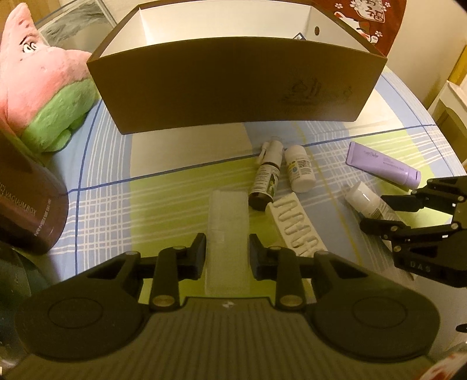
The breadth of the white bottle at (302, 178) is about 26mm.
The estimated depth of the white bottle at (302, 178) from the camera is 206mm.
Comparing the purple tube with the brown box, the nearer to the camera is the brown box.
